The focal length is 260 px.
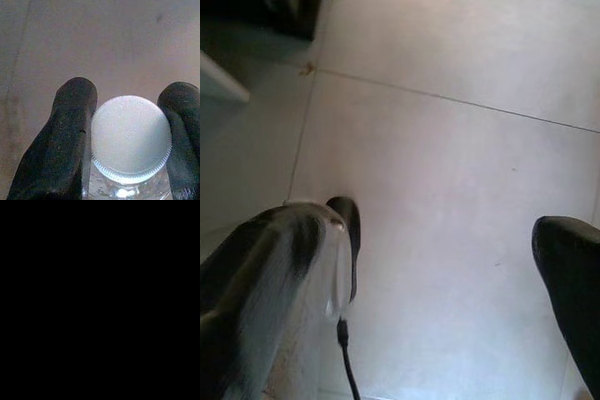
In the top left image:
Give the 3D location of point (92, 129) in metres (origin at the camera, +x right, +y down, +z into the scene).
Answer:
(-0.002, 0.010, 0.087)

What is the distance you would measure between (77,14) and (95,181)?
1.974 feet

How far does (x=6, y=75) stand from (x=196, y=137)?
2.242 ft

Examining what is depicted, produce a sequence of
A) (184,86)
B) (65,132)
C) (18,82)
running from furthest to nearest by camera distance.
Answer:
(18,82) > (184,86) > (65,132)

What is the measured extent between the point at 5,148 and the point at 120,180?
0.684m

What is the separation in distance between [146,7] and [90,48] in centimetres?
17.1

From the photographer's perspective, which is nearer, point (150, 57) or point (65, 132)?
point (65, 132)

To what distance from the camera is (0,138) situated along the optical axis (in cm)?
70.9

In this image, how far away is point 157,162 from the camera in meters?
0.085

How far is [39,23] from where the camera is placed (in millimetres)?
661

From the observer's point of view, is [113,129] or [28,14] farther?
[28,14]

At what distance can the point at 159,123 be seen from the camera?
3.41 inches

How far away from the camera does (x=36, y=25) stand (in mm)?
663

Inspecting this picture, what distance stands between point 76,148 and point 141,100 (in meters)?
0.031

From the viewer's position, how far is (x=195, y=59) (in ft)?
2.001

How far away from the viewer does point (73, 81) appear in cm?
10.4

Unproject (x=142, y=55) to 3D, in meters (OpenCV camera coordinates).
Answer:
(0.106, -0.109, 0.628)

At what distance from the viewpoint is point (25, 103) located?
697 millimetres

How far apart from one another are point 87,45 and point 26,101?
222 mm

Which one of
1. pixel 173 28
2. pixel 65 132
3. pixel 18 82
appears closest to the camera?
pixel 65 132

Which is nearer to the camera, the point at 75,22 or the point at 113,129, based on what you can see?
the point at 113,129

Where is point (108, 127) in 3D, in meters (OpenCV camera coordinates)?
(0.003, 0.009, 0.088)

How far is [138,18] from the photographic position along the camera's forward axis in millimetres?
615
